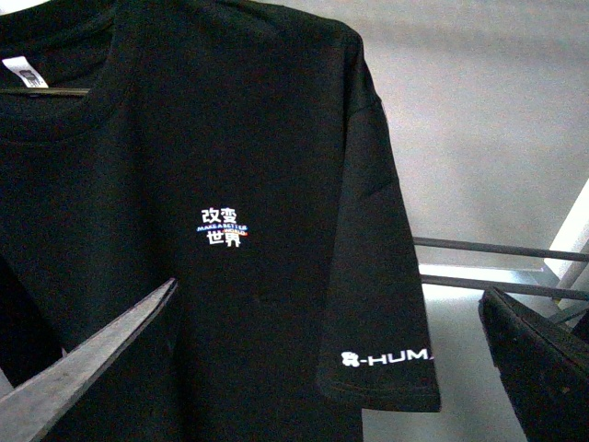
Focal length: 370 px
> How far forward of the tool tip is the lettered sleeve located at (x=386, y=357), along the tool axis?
10.3 cm
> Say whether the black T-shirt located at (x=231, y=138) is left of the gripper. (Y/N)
Y
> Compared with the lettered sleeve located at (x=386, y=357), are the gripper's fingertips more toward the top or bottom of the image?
top
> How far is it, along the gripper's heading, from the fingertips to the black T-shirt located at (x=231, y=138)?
19.7 cm
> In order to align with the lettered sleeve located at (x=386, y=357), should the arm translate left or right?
right
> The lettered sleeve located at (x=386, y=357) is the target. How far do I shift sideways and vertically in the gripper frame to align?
right 5.7 cm, then down 14.8 cm
